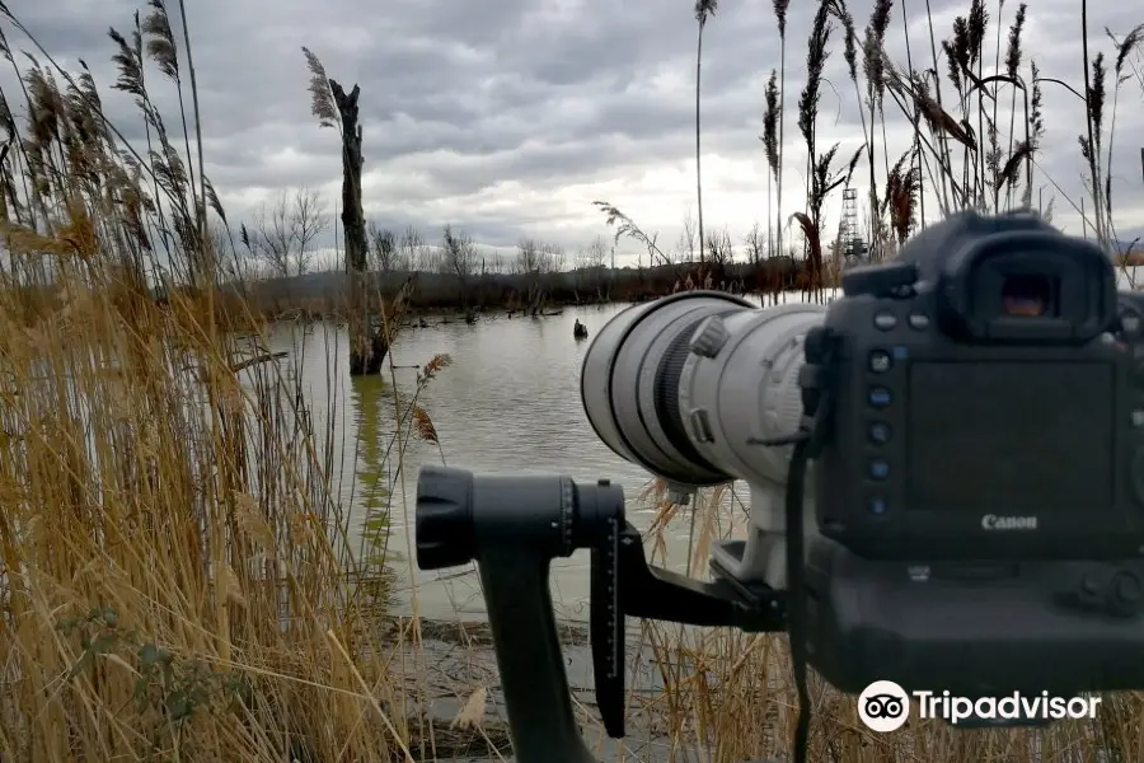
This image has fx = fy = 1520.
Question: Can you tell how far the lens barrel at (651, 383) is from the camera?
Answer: 100.1 cm

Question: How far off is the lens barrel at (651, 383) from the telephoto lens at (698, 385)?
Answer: 6.2 cm

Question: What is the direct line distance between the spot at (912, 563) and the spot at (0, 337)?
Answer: 102.7 cm

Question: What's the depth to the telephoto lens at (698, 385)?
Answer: 94.4 cm

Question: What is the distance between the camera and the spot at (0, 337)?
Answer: 149.4 cm

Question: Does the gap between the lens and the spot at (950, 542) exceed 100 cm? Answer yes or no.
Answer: No

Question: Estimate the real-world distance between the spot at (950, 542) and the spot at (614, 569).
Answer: 19.8 cm

